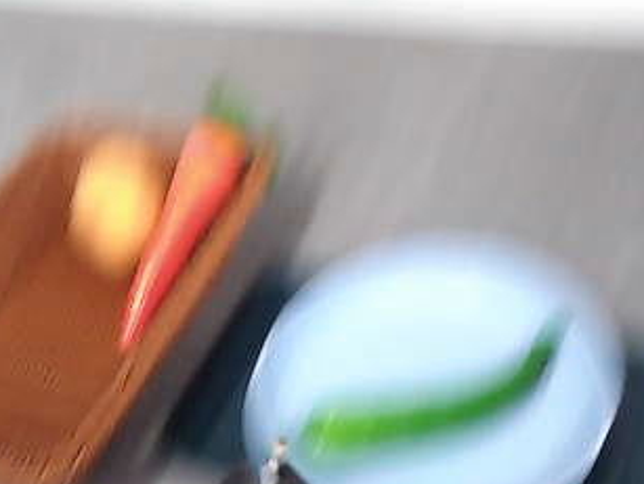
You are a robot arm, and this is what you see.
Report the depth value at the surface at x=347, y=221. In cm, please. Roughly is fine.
The surface at x=347, y=221 sits about 66 cm away.
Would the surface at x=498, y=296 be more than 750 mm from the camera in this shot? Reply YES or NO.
NO.
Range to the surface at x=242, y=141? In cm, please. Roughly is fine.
62 cm, roughly.
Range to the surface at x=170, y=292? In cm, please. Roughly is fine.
Around 58 cm.
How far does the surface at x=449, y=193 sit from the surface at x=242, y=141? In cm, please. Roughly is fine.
Straight line: 15 cm.
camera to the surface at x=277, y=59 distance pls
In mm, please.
The surface at x=277, y=59 sits about 818 mm away.
